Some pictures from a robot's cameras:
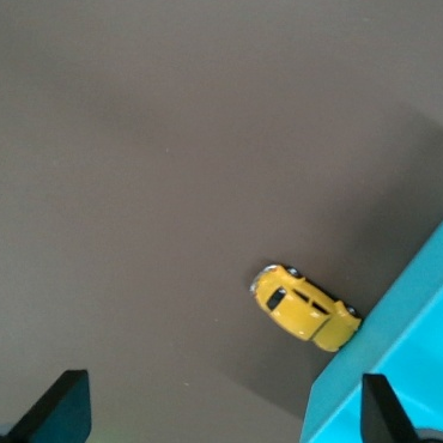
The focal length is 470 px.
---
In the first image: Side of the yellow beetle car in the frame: right.
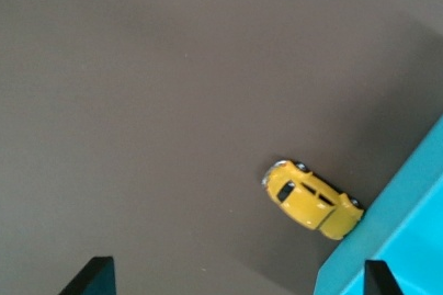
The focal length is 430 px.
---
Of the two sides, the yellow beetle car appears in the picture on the right.
